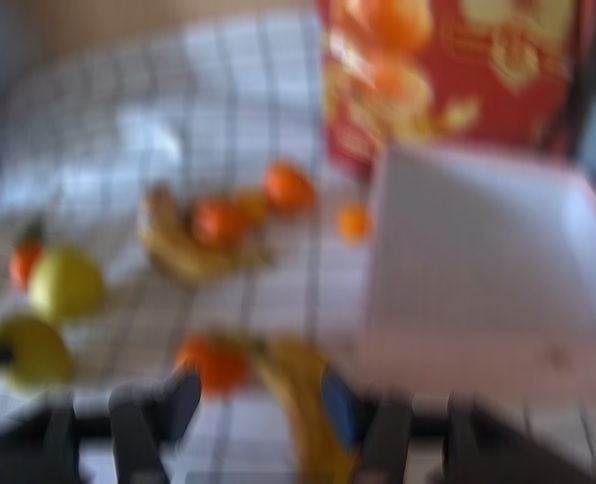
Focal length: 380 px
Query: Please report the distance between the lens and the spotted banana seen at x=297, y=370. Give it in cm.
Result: 19.0 centimetres
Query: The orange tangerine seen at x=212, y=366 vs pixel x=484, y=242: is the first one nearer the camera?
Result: Yes
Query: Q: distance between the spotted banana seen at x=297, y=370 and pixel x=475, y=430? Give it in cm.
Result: 12.6 centimetres
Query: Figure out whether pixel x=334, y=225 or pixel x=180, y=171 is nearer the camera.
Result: Pixel x=334, y=225
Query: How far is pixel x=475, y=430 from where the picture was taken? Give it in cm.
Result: 7.3 centimetres
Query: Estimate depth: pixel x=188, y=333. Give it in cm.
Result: 26.1 centimetres
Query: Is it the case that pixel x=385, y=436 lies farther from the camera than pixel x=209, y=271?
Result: No
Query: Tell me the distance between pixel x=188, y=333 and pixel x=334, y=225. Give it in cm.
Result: 15.6 centimetres
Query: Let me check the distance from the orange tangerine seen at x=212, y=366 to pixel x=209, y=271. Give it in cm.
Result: 9.4 centimetres
